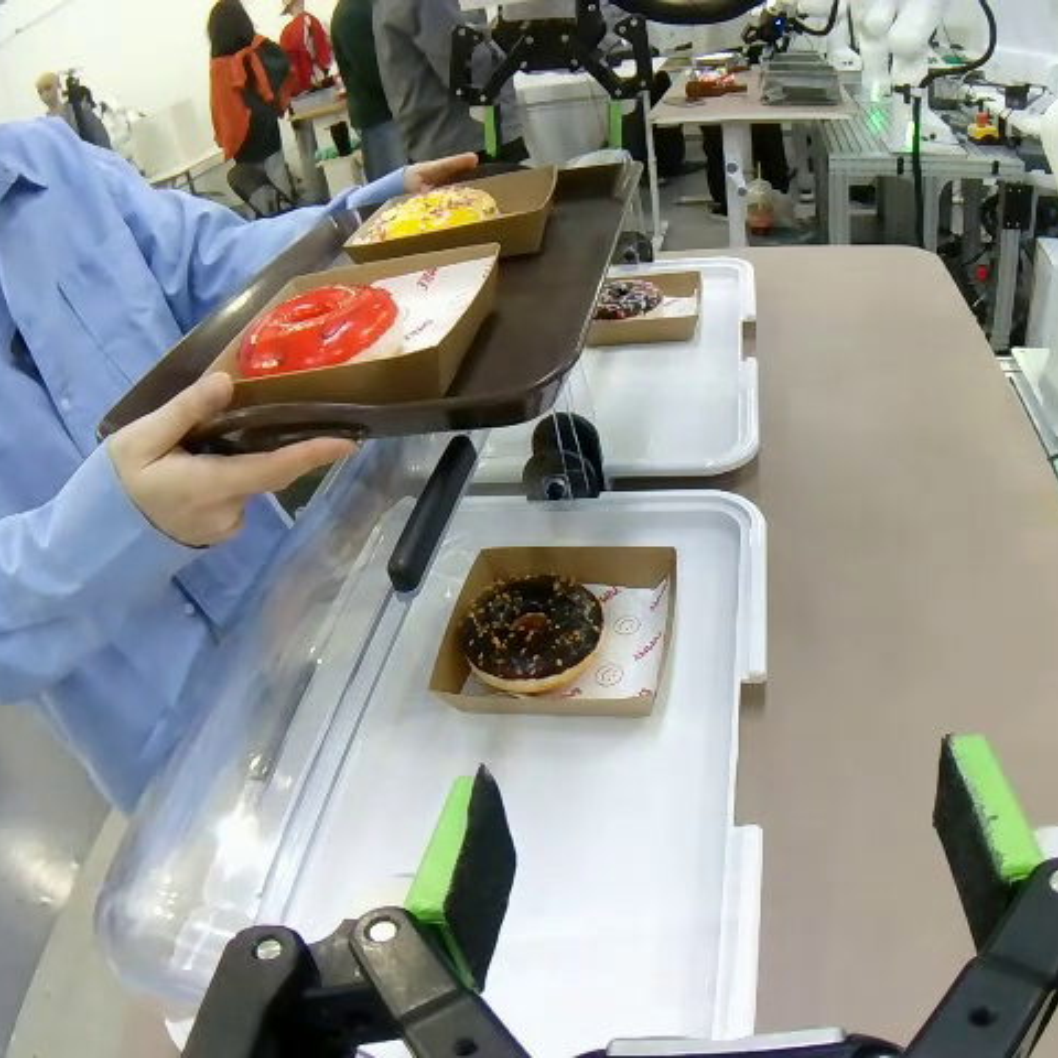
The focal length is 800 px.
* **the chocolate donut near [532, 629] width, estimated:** 9 centimetres
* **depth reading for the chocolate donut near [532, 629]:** 50 centimetres
